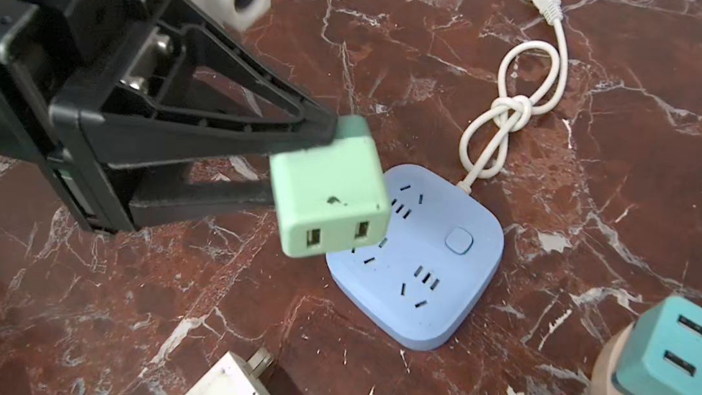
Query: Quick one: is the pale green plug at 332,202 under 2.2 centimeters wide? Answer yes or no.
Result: No
